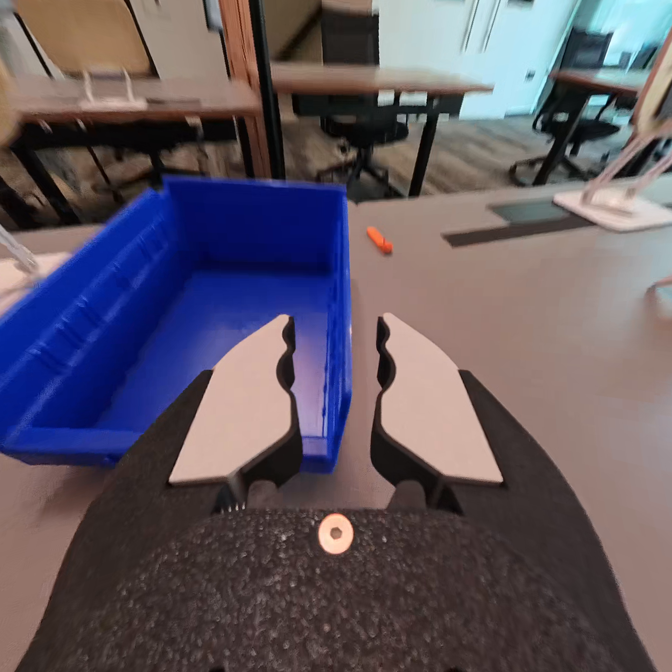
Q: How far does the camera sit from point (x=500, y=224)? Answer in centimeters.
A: 54.3
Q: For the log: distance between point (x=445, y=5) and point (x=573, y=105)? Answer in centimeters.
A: 265.0
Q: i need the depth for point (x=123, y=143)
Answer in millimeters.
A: 1277
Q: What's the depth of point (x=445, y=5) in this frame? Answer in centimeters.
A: 350.9
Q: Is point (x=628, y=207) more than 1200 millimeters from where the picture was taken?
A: no
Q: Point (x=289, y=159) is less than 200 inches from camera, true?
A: yes
